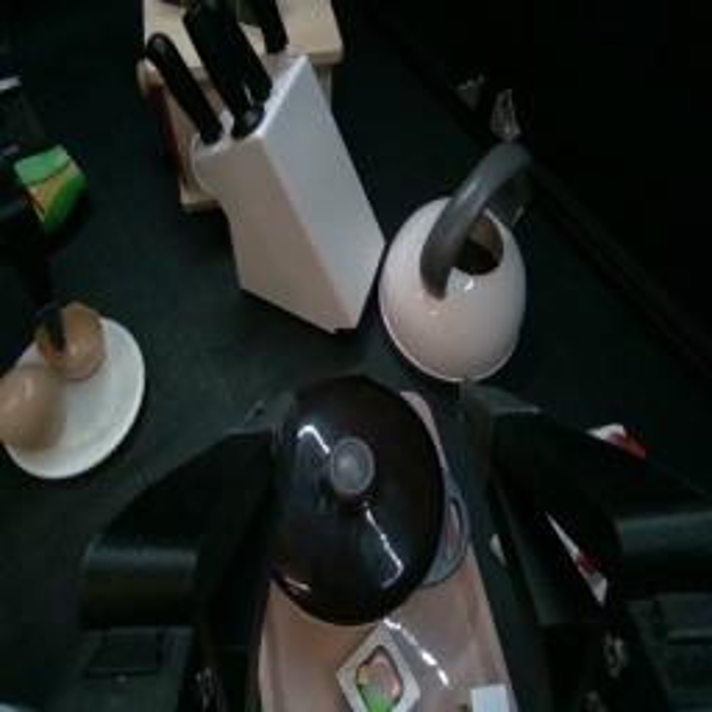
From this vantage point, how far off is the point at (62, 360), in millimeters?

Roughly 367 mm

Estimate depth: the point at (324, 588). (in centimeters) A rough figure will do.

Roughly 24 cm

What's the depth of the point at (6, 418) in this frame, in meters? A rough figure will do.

Roughly 0.33 m

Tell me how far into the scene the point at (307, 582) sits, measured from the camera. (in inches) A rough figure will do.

Roughly 9 in

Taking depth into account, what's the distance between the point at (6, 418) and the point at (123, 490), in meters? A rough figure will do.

Roughly 0.09 m

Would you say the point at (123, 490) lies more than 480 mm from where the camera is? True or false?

False

